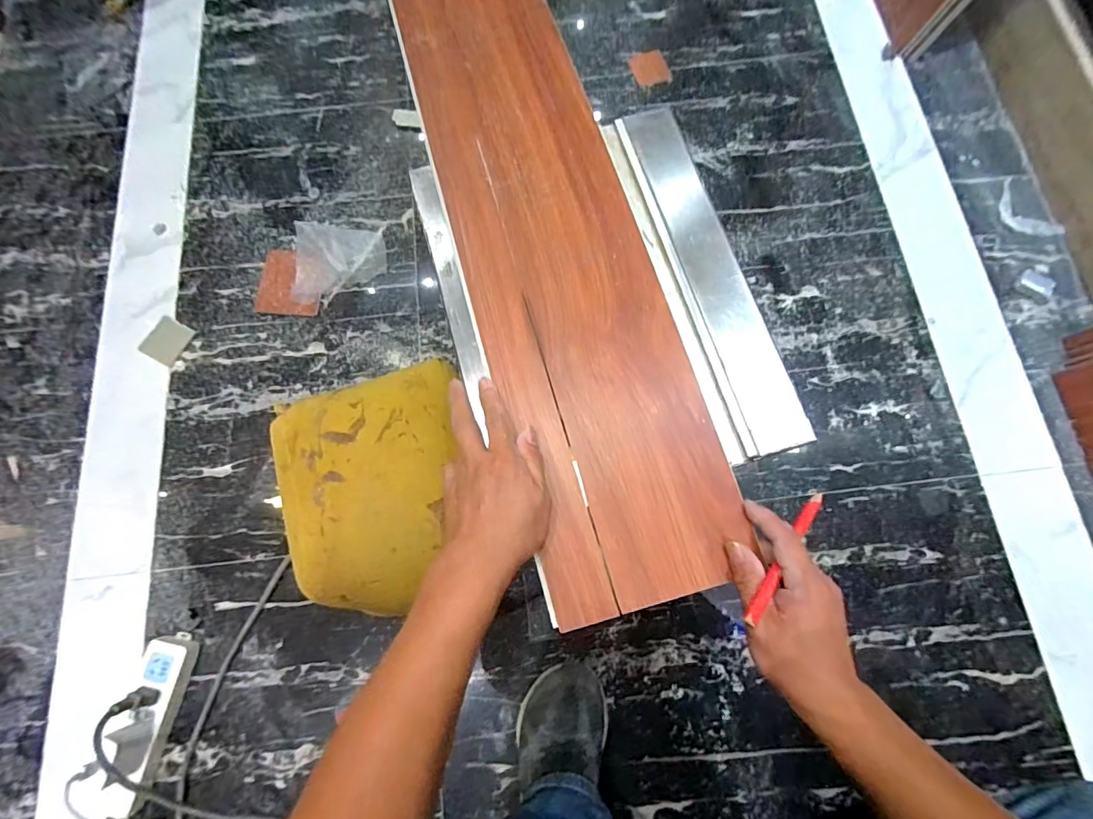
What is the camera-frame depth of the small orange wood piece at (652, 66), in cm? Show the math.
Opposite edges: (631, 73), (667, 63)
True size across the view ≈ 6.9 cm
Size in pixels = √((667 - 631)² + (73 - 63)²) = 37 px
Focal length ≈ 480 px
Depth = focal length × true size / size in pixels = 480 × 6.9 / 37 = 89.5 cm
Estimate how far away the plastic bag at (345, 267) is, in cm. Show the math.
Opposite edges: (295, 262), (387, 262)
True size across the view ≈ 15.2 cm
Size in pixels = 387 - 295 = 92 px
Depth = focal length × true size / size in pixels = 480 × 15.2 / 92 = 79.3 cm
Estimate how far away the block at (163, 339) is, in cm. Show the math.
Opposite edges: (180, 322), (153, 360)
True size across the view ≈ 7.4 cm
Size in pixels = √((180 - 153)² + (360 - 322)²) = 47 px
Depth = focal length × true size / size in pixels = 480 × 7.4 / 47 = 75.6 cm
